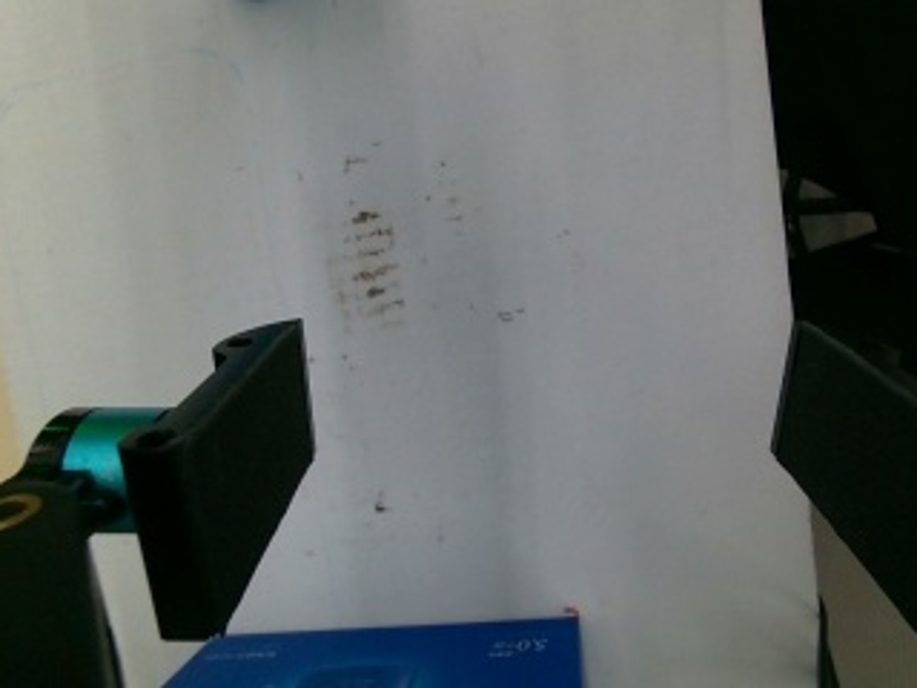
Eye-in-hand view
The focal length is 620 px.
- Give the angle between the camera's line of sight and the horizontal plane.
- 79 degrees
